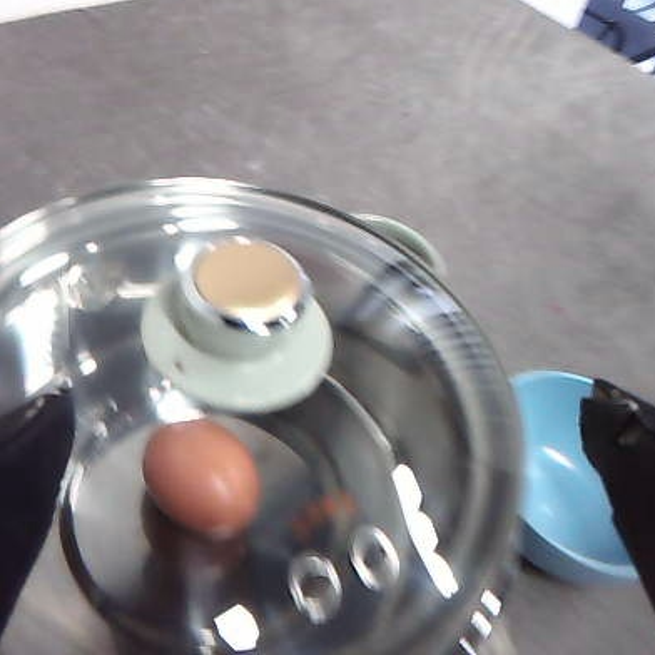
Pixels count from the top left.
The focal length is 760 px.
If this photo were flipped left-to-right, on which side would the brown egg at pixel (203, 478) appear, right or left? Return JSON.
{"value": "right"}
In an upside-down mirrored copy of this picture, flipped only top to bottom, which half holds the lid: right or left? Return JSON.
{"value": "left"}
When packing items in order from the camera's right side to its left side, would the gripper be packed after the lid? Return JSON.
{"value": "no"}
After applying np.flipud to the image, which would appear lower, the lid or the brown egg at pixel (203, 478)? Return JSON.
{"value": "the lid"}
